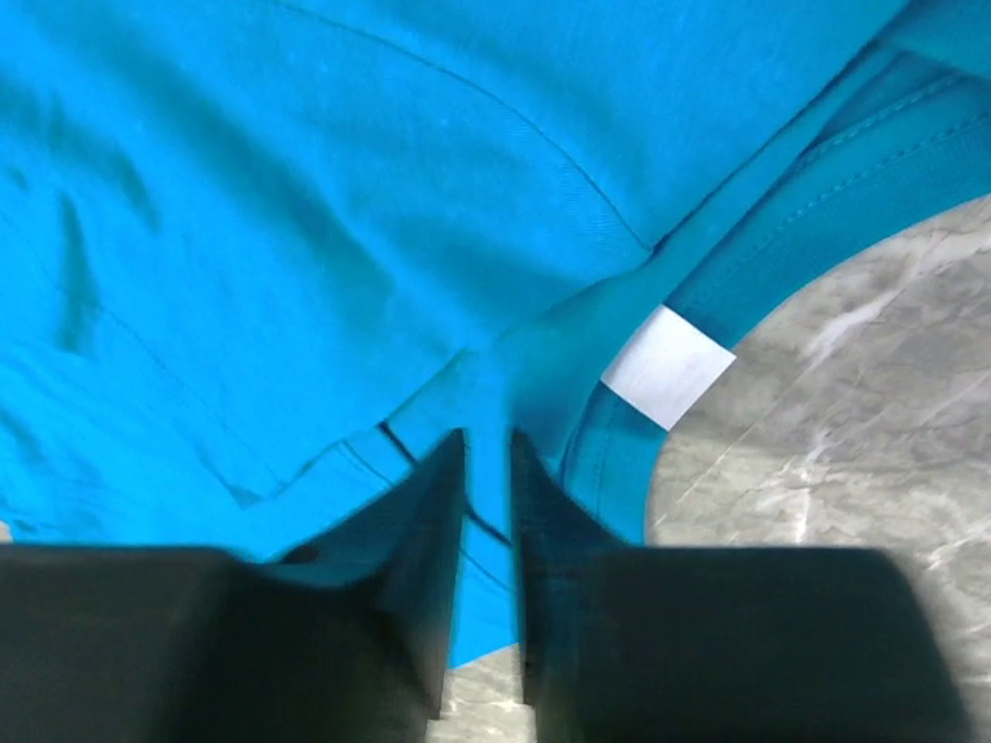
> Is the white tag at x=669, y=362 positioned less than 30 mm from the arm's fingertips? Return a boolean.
False
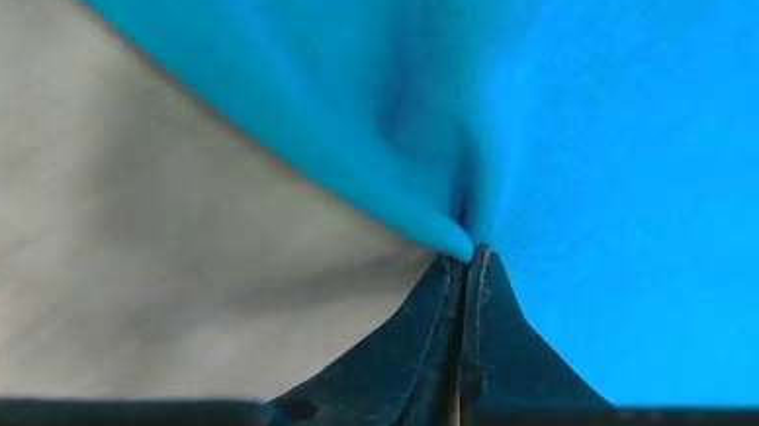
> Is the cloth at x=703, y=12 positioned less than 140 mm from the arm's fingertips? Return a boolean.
True
